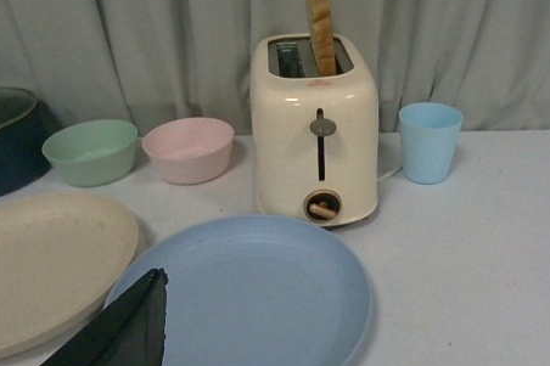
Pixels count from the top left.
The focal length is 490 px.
(1) Is the blue plate at (245,314) leftward or rightward of the gripper?
Solution: Left
(2) Would you say the end effector should go up or down, in its camera view, to point directly at the blue plate at (245,314)?
Solution: Down
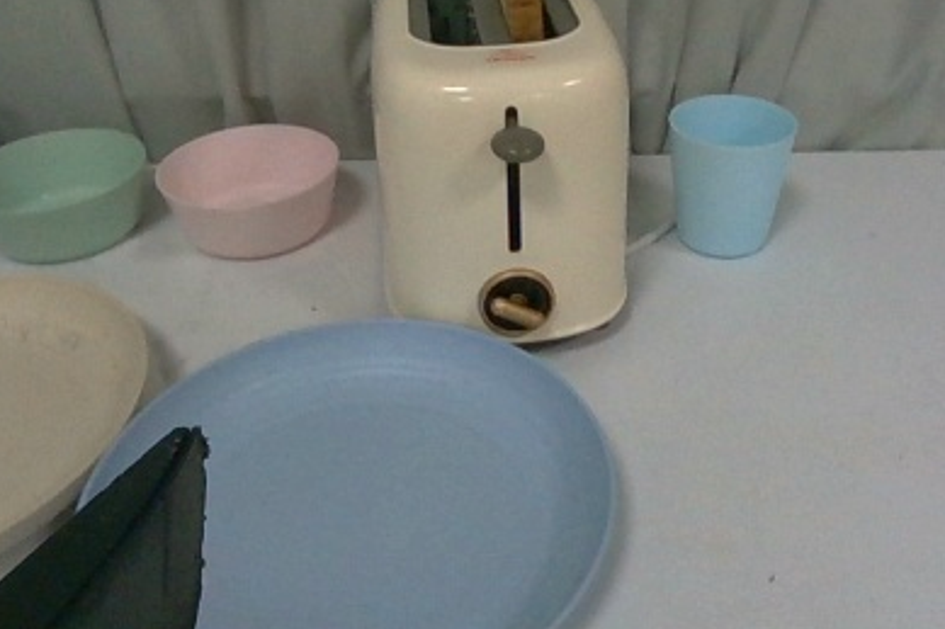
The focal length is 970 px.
(3) Is the blue plate at (365,518) leftward or rightward of the gripper?
Solution: Left
(4) Would you say the end effector should go up or down, in its camera view, to point directly at the blue plate at (365,518)?
Solution: Down
